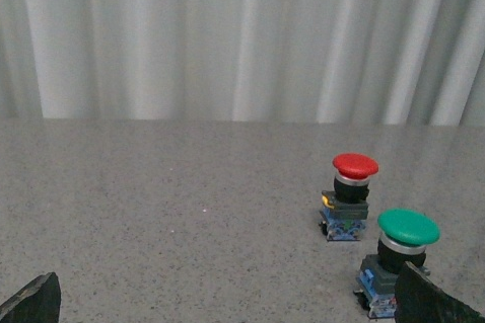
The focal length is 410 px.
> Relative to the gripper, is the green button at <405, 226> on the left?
No.
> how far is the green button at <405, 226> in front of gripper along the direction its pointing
14.6 centimeters.
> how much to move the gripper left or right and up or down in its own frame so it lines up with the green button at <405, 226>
14.0 centimeters right, 8.2 centimeters down.
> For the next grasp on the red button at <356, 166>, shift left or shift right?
Right.
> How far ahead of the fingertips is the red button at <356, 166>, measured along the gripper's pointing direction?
23.6 centimeters.
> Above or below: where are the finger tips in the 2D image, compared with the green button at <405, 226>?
Below.
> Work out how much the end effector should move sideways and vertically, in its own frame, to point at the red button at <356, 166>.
14.1 centimeters right, 8.1 centimeters down.
